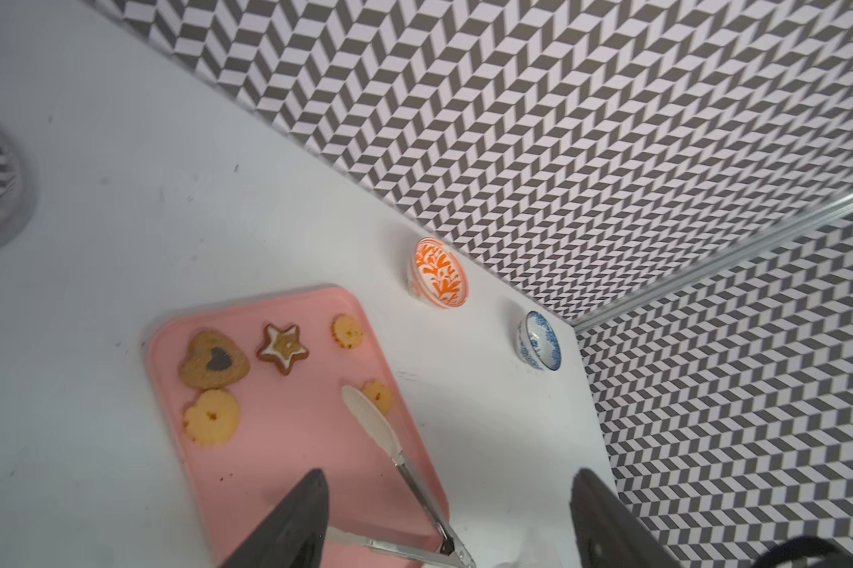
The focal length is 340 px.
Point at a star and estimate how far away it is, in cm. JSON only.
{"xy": [284, 348], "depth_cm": 36.8}
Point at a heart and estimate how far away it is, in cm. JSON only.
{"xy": [214, 367], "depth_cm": 31.3}
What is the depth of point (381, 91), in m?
0.493
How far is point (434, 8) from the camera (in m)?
0.418
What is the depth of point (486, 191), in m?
0.636
